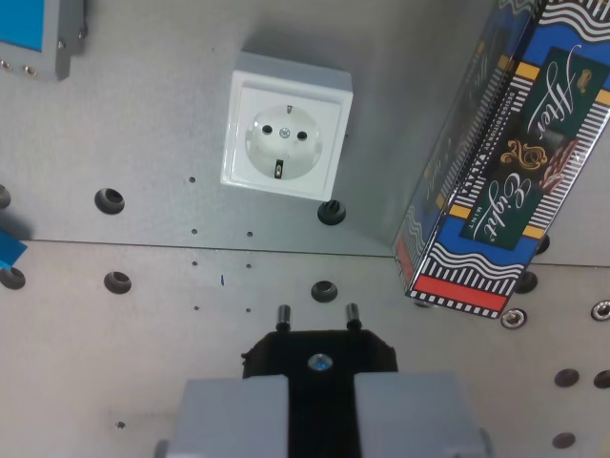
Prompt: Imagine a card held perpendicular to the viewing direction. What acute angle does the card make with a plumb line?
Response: 63°

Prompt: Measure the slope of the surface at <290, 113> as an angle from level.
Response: 51°

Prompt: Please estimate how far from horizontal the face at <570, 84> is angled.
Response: 1°

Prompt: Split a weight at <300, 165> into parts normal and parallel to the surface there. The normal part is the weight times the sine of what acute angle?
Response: 21°

